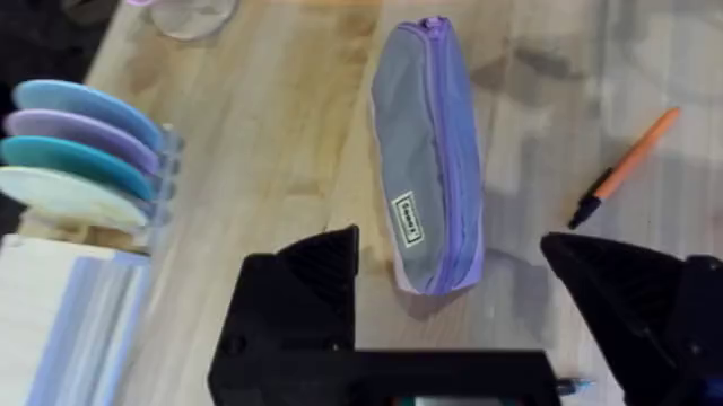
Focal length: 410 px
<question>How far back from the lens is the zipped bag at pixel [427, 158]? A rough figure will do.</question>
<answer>301 millimetres.</answer>
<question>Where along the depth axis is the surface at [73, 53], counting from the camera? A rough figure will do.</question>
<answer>1641 millimetres.</answer>
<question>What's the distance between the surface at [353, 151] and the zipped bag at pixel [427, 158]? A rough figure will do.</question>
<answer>115 millimetres.</answer>
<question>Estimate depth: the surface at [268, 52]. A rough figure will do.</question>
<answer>446 millimetres.</answer>
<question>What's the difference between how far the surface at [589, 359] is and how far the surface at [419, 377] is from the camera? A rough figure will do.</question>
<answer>235 millimetres.</answer>
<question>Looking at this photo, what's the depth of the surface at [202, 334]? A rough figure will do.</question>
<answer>368 millimetres.</answer>
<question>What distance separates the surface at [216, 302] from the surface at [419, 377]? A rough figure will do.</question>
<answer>322 millimetres.</answer>
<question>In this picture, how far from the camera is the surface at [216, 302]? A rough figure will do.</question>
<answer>375 millimetres.</answer>
